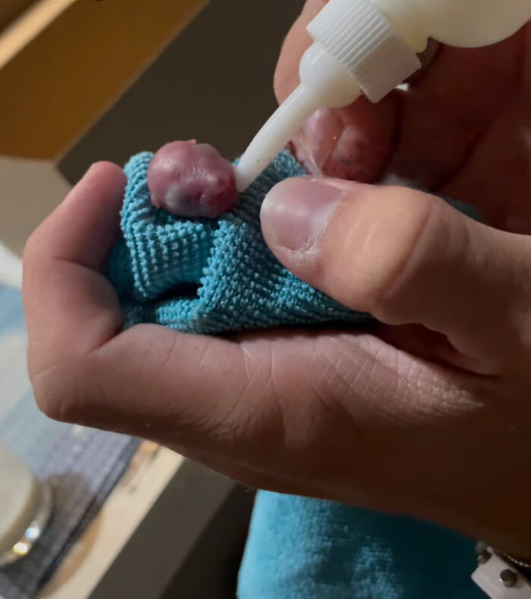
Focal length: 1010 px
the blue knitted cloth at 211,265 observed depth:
21.0 centimetres
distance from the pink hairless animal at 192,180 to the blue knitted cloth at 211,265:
1.8 centimetres
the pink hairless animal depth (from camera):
20.8 centimetres
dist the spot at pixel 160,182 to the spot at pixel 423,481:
8.9 centimetres
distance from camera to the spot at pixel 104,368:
21.5 centimetres
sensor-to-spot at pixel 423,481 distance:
22.9 centimetres
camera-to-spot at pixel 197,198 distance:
20.8 centimetres
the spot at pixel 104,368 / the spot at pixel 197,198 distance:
4.1 centimetres
